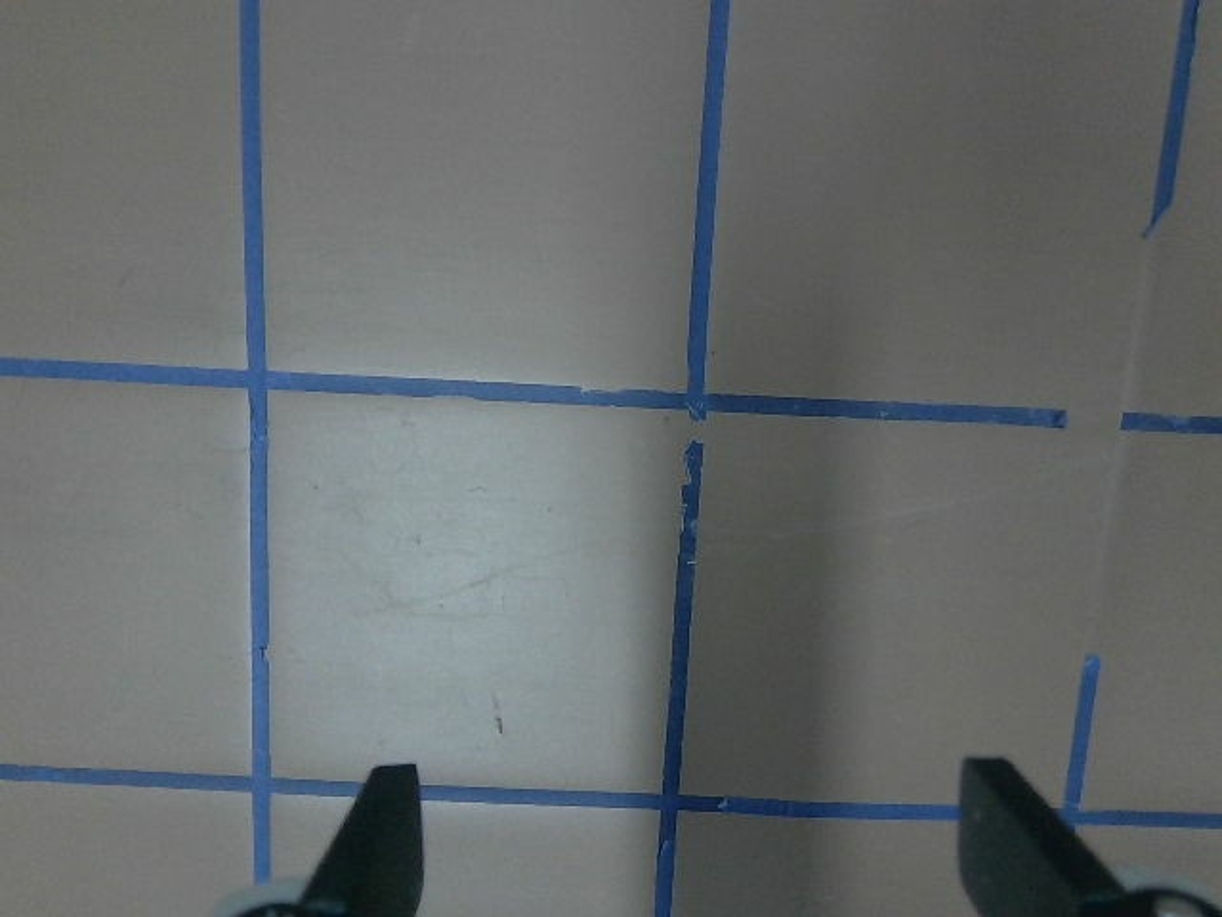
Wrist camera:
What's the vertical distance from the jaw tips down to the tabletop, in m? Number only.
0.334

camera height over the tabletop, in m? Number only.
0.482

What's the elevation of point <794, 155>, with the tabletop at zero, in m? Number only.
0.000

